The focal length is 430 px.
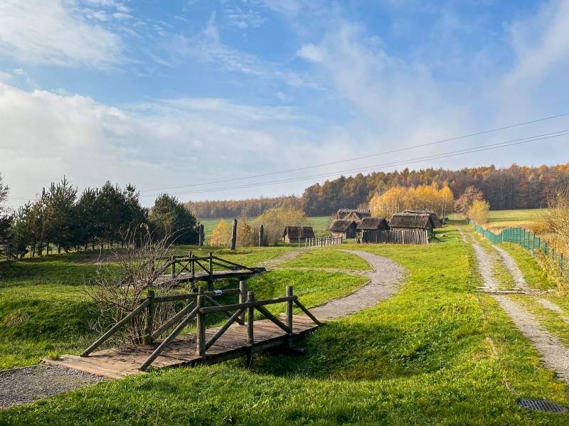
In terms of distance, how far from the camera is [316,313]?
14.6m

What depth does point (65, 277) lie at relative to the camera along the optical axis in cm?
2536

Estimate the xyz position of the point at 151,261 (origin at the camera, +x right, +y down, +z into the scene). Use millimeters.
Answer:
(-3712, 1353, 11922)

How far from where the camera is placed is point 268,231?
5634 centimetres

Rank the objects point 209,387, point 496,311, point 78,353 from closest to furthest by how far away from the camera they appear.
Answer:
point 209,387 < point 78,353 < point 496,311

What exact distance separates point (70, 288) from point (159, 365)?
617 inches

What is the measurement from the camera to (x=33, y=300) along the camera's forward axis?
17891 millimetres

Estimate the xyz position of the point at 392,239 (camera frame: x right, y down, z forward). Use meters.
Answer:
(13.00, 3.15, 51.06)

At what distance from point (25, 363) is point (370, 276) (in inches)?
641

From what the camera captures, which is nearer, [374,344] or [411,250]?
[374,344]

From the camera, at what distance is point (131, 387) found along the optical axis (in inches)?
273

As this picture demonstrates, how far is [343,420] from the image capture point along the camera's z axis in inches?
227

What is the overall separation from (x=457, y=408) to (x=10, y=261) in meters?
32.0

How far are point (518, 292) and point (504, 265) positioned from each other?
24.2 feet

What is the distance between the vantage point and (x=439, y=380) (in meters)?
7.70

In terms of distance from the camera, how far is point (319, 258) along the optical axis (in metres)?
30.3

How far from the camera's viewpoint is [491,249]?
105 ft

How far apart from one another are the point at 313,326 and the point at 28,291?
1541cm

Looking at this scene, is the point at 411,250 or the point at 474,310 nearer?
the point at 474,310

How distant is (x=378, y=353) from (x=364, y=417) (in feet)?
16.6

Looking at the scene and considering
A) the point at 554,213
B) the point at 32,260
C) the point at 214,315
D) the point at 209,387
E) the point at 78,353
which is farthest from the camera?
the point at 32,260

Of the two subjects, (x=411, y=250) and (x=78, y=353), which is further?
(x=411, y=250)

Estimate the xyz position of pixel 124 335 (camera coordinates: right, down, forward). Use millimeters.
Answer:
(-4185, 3192, 11117)
